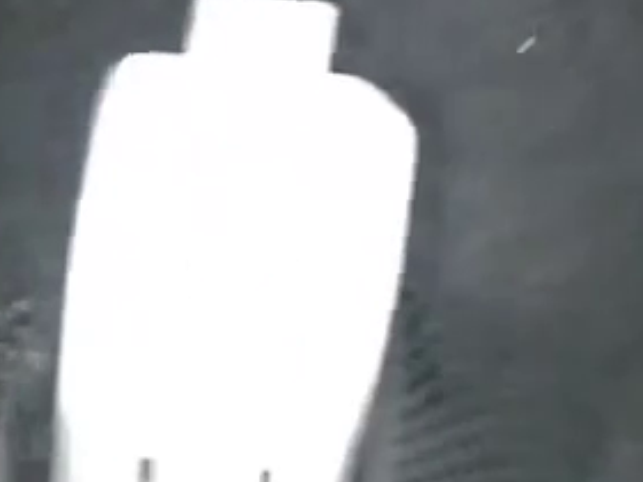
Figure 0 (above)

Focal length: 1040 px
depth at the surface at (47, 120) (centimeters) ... 11
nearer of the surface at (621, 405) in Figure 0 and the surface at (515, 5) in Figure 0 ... surface at (515, 5) in Figure 0
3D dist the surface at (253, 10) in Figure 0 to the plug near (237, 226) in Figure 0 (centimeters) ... 2
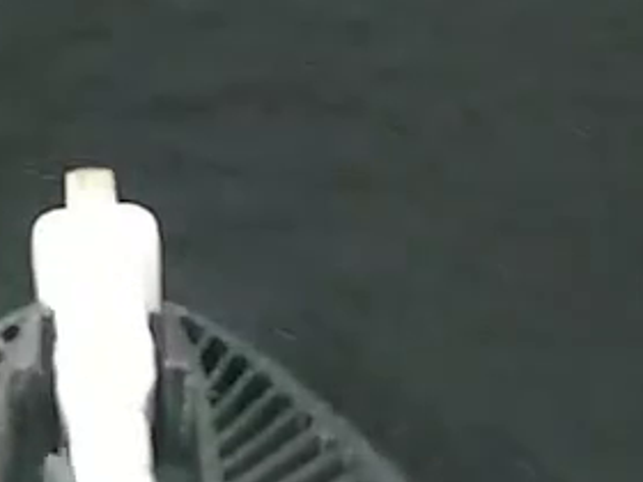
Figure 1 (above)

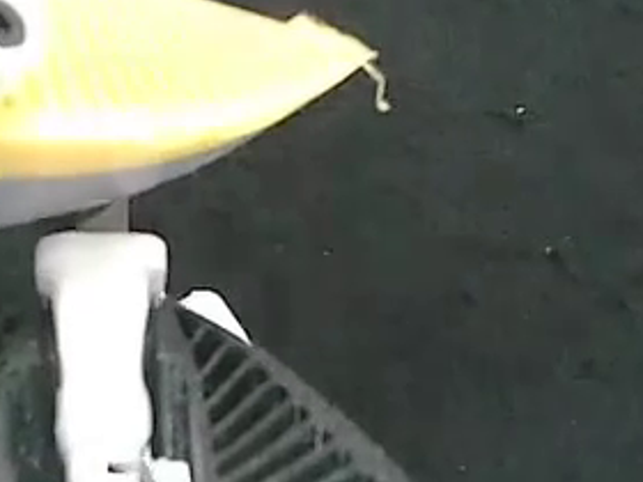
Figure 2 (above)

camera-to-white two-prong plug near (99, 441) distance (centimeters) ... 12
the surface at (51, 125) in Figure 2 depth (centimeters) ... 9
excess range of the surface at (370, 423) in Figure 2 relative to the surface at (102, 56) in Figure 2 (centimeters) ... 13
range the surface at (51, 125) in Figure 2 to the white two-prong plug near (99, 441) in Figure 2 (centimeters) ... 4
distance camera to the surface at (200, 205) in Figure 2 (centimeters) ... 22
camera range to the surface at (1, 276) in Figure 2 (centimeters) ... 21
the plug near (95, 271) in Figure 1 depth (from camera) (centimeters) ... 13
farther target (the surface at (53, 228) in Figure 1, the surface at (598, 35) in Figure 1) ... surface at (598, 35) in Figure 1
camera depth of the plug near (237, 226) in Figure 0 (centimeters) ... 10
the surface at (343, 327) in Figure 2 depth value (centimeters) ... 23
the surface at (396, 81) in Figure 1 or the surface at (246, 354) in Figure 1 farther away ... surface at (396, 81) in Figure 1
